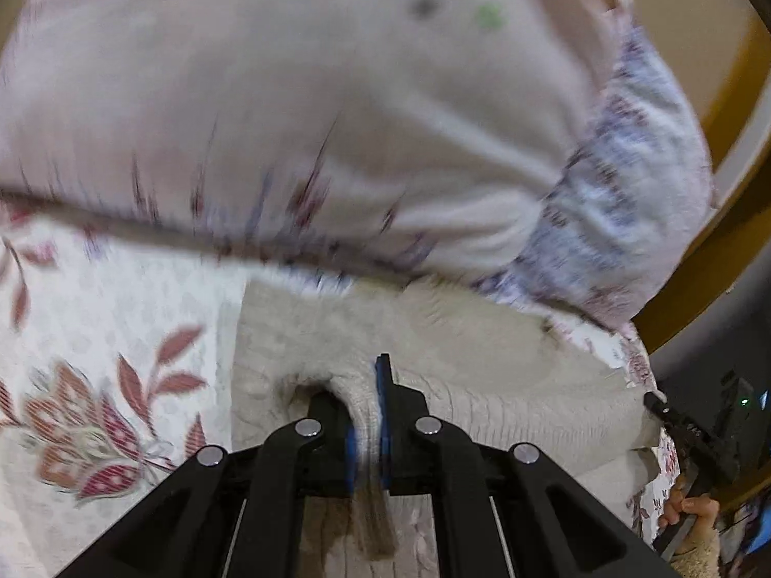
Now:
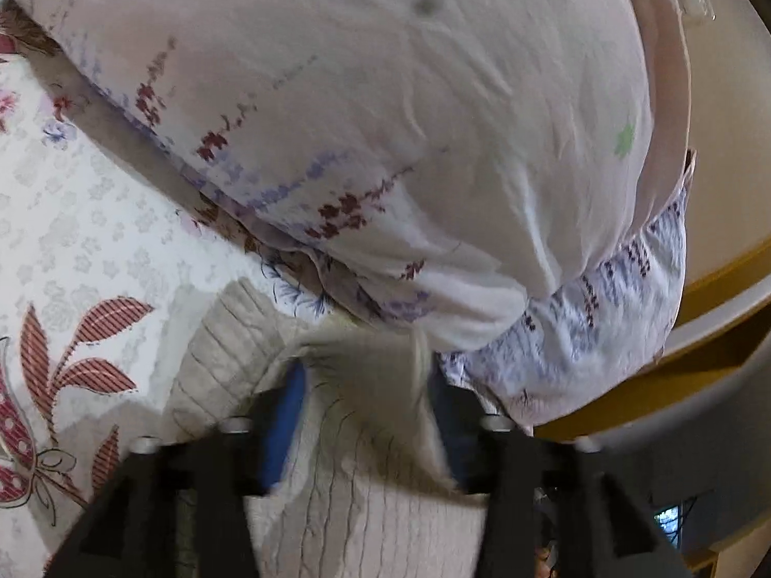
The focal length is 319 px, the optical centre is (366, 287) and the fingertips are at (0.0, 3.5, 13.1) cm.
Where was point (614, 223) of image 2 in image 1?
[556, 90]
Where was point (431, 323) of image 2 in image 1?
[443, 255]
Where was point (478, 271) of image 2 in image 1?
[457, 191]
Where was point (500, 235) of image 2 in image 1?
[443, 152]
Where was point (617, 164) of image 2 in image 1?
[502, 40]
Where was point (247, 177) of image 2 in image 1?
[232, 210]
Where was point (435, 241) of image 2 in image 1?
[389, 186]
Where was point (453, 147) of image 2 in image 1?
[343, 109]
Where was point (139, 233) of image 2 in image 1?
[180, 284]
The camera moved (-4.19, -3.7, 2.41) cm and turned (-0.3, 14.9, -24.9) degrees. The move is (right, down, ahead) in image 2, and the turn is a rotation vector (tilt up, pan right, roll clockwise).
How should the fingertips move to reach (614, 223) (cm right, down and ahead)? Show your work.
Match in image 1: (556, 90)
Lens distortion: significant, but it mostly cancels in the depth
Without the rotation = (556, 90) rotated by (0.3, -14.9, 24.9) degrees = (514, 183)
Disparity in x = 514 - 614 = -100 px
Pixels from centre = 514 - 366 = 148 px
Depth = (focal length * move right - pixels from centre * move ahead) / disparity = (319 * (-4.19) - 148 * 2.41) / (-100) = (-1336.61 - 356.68) / (-100) = -1693.29 / (-100) = 16.9 cm
Right of the camera ~ 17.3 cm
Down from the camera ~ -4.5 cm
From the fingertips = (right, down, depth) - fingertips = (17.3, -4.5, 16.9) - (0.0, 3.5, 13.1) = (17.3, -8.0, 3.8) cm
Between the fingers? no
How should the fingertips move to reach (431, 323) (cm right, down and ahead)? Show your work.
Match in image 1: (443, 255)
Lens distortion: small
Without the rotation = (443, 255) rotated by (0.3, -14.9, 24.9) degrees = (368, 271)
Disparity in x = 368 - 431 = -63 px
Pixels from centre = 368 - 366 = 2 px
Depth = (focal length * move right - pixels from centre * move ahead) / disparity = (319 * (-4.19) - 2 * 2.41) / (-63) = (-1336.61 - 4.82) / (-63) = -1341.43 / (-63) = 21.3 cm
Right of the camera = (x - centre x) * depth / focal length = (431 - 366) * 21.3 / 319 = 4.3 cm
Down from the camera = (y - centre y) * depth / focal length = (323 - 287) * 21.3 / 319 = 2.4 cm
From the fingertips = (right, down, depth) - fingertips = (4.3, 2.4, 21.3) - (0.0, 3.5, 13.1) = (4.3, -1.1, 8.2) cm
Between the fingers? no
